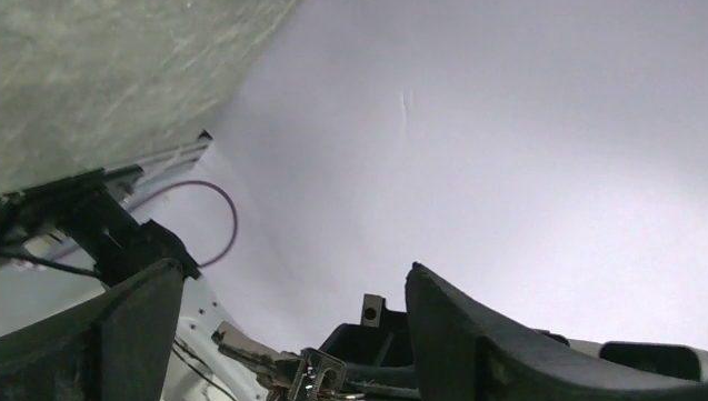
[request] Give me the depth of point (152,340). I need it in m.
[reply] 0.117 meters.
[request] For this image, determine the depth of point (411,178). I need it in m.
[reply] 0.737 meters.
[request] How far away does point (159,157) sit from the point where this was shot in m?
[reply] 0.640 meters.
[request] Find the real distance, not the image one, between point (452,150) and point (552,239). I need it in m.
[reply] 0.196 meters.
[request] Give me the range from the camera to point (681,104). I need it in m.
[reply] 0.660 meters.
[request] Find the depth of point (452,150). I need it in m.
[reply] 0.719 meters.
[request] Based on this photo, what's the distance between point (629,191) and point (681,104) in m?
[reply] 0.125 meters.
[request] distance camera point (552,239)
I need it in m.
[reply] 0.726 meters.
